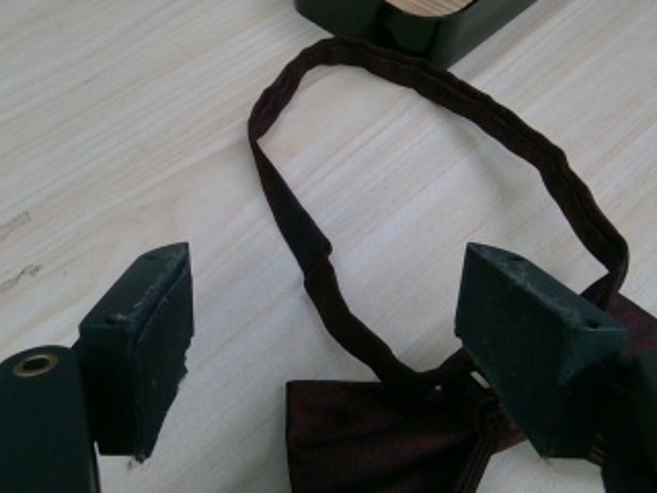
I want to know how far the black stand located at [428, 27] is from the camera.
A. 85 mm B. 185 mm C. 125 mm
B
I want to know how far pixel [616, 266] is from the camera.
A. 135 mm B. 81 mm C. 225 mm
A
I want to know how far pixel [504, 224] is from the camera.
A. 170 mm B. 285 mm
A
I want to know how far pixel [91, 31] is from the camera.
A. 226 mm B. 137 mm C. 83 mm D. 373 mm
A
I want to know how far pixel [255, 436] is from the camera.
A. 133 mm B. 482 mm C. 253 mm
A
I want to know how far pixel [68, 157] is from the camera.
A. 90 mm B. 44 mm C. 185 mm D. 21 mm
C
